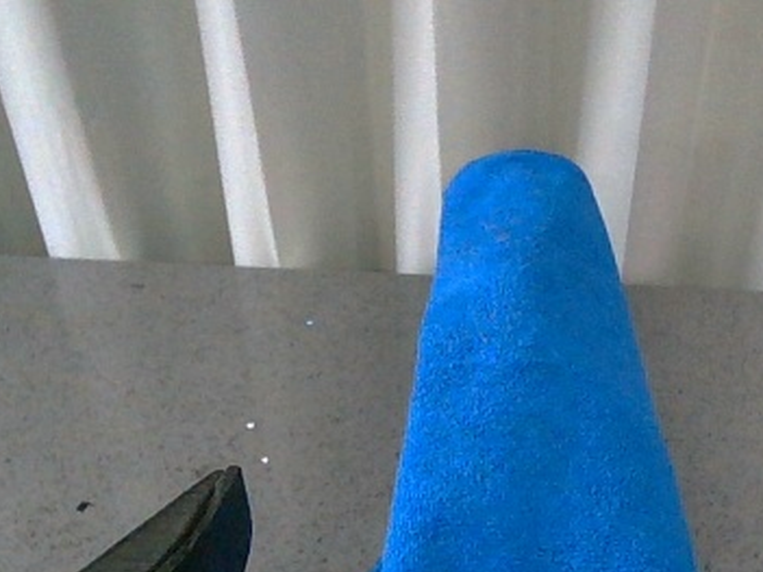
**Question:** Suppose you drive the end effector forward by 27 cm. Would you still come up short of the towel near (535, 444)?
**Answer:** no

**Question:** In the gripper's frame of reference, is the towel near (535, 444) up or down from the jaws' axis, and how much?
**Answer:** 14.8 cm down

